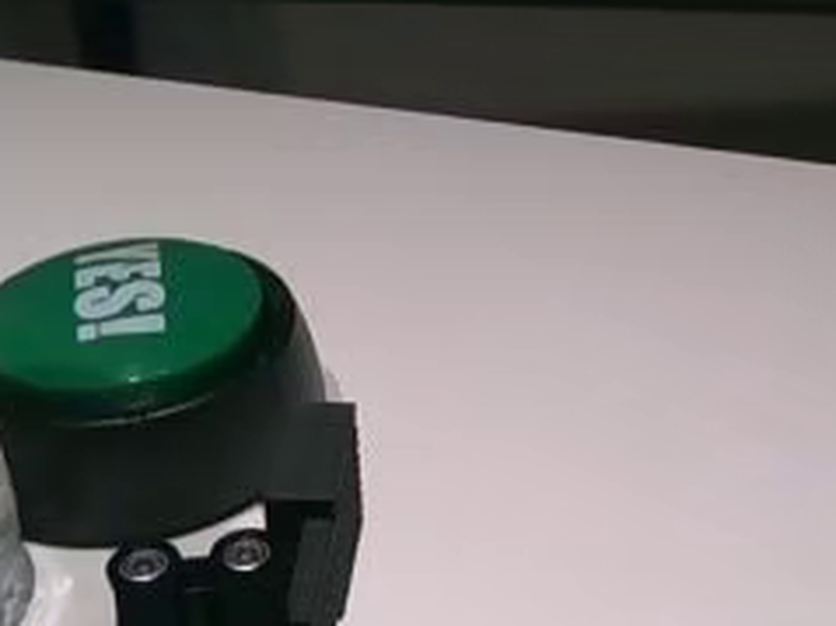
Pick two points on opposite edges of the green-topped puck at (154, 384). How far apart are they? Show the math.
Real size ≈ 6.3 cm
Endpoints: (117, 244), (191, 524)
Size in pixels = √((191 − 117)² + (524 − 244)²) = 290 px
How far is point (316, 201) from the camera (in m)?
0.41
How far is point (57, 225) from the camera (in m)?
0.40
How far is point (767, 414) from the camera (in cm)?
32.4
